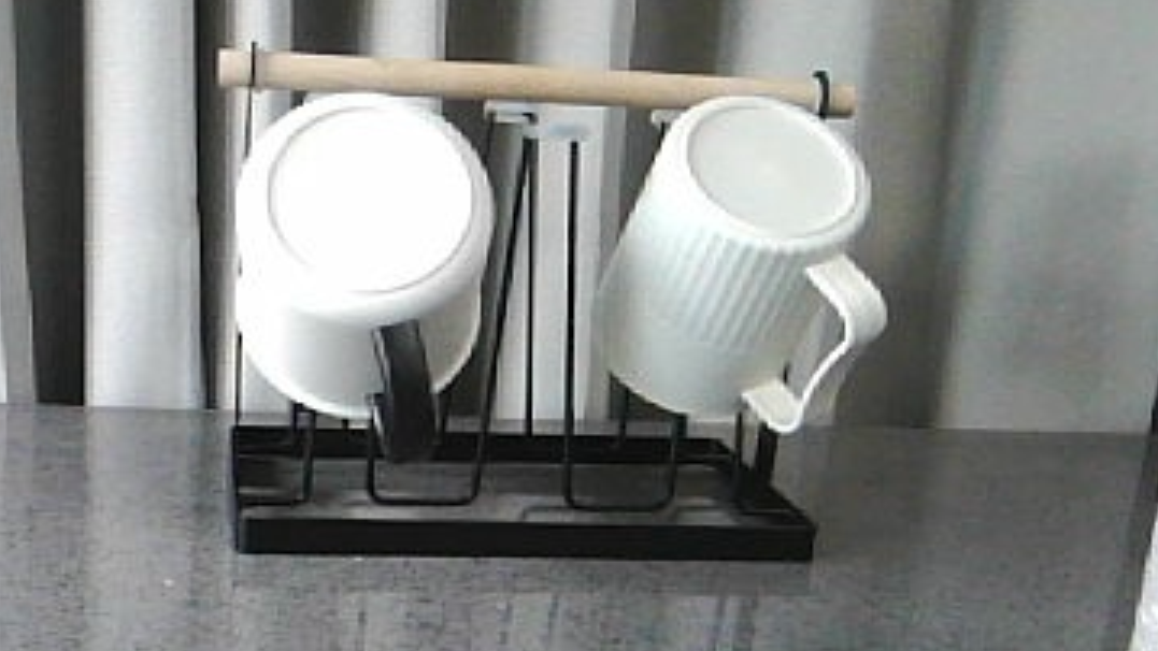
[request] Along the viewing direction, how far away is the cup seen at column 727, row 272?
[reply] About 55.6 cm
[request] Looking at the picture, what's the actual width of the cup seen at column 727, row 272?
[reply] About 9.9 cm
